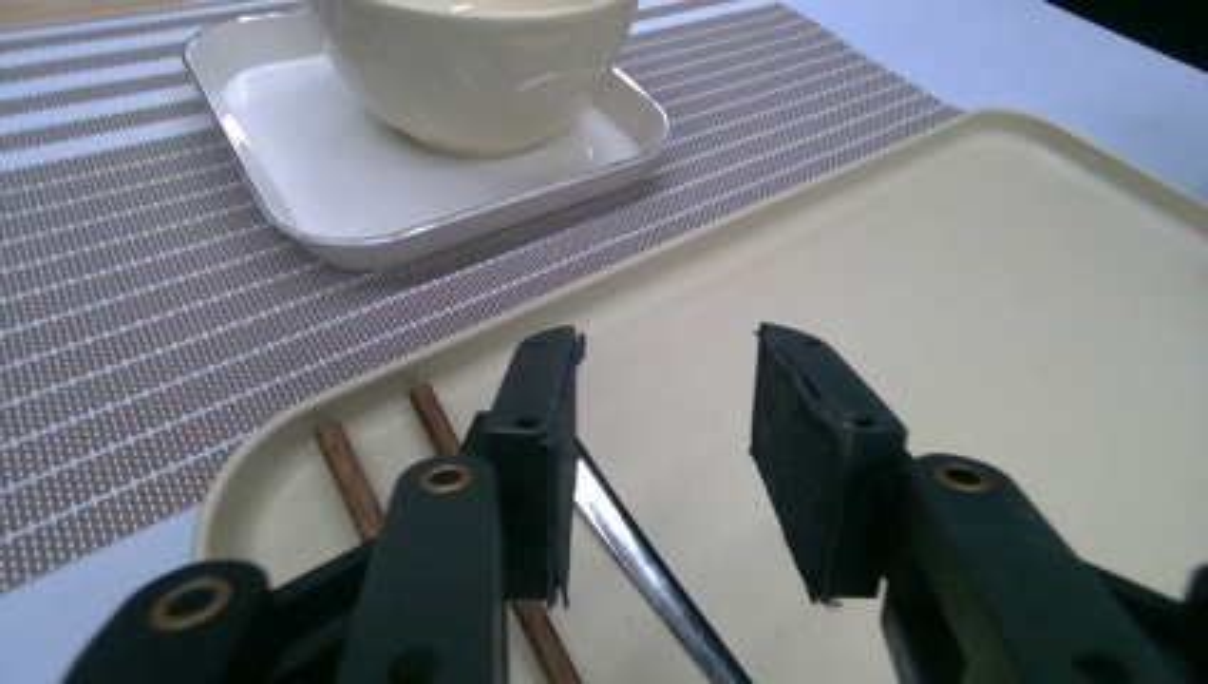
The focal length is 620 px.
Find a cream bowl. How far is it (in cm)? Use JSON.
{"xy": [477, 72], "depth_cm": 18.7}
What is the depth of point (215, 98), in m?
0.238
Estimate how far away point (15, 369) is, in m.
0.159
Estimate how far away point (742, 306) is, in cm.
20.5
